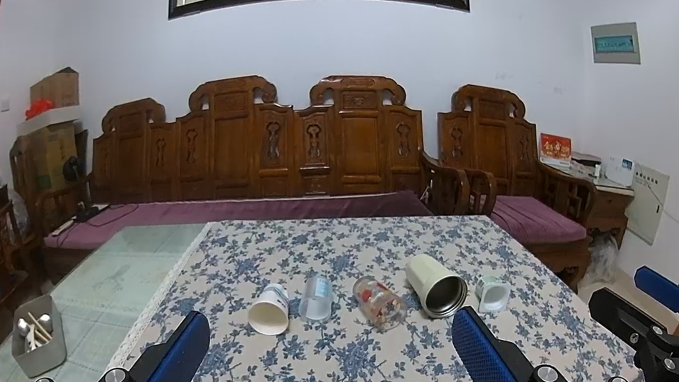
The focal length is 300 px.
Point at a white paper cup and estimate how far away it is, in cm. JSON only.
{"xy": [269, 310], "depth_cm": 49.0}
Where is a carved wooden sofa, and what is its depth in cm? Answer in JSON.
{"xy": [259, 158], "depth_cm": 158.9}
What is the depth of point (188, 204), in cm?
152.1
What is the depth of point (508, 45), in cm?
140.8
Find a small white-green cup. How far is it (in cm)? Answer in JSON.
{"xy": [492, 293], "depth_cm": 52.9}
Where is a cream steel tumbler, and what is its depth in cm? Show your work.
Pixel: (436, 286)
Opposite edges: (420, 304), (446, 267)
Apparent size = √((446 − 420)² + (304 − 267)²) = 45 px
Real size ≈ 8.1 cm
Depth = focal length × real size ÷ apparent size = 300 × 8.1 ÷ 45 = 54.0 cm
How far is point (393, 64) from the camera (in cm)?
149.3
